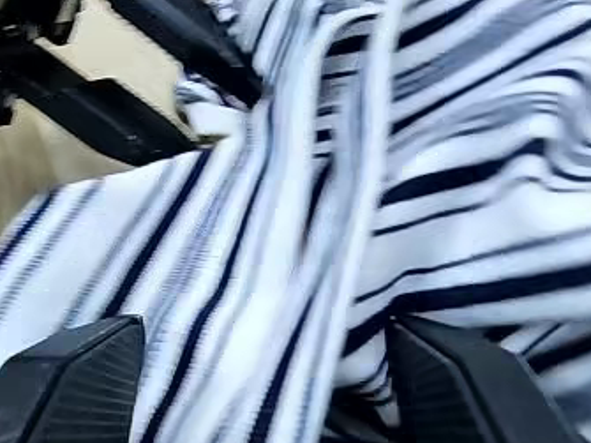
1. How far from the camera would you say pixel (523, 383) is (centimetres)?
6.6 cm
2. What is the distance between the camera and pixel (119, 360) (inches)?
3.3 in
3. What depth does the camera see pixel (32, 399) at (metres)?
0.061 m
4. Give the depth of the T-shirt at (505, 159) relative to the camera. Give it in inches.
4.2 in
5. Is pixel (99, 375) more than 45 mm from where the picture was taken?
Yep
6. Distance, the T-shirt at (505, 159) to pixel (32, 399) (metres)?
0.090 m
